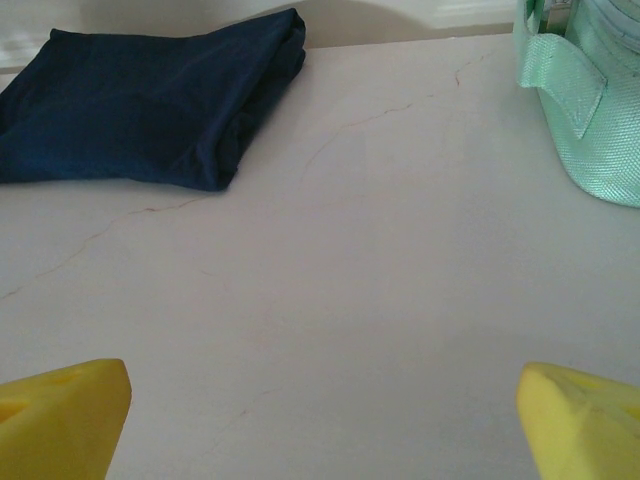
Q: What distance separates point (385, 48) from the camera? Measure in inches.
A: 14.5 in or so.
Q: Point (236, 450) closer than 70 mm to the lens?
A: no
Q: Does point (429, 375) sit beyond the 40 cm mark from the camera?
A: no
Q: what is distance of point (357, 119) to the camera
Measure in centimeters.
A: That's 30.1 cm.
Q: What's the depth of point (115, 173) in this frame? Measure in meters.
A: Roughly 0.285 m from the viewpoint.
